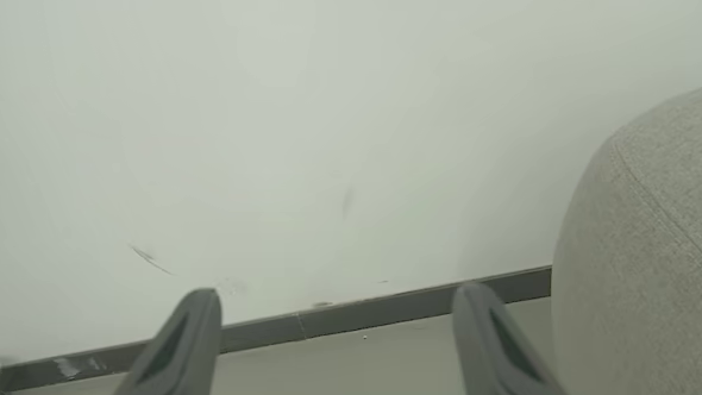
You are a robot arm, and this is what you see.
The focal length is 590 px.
Prompt: Can you tell how far the spot at pixel column 131, row 14 is from the camera? No need to be exact.
Response: Roughly 25 in.

Prompt: Can you tell how far the spot at pixel column 82, row 44 is from the camera? No need to be exact.
Response: Roughly 25 in.

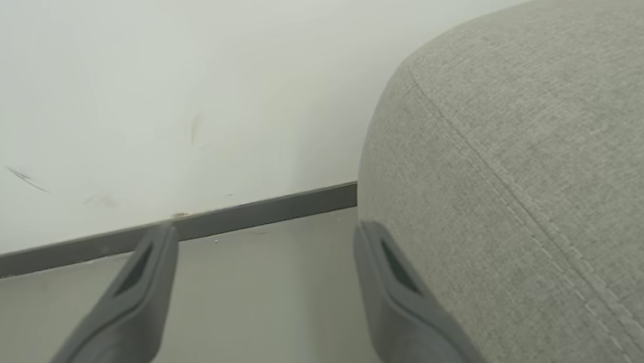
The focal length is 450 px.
Prompt: Can you tell how far the spot at pixel column 184, row 43 is from the camera? No need to be exact.
Response: Roughly 22 in.

Prompt: Can you tell how far the spot at pixel column 196, row 107 is from the camera? No need to be exact.
Response: Roughly 24 in.

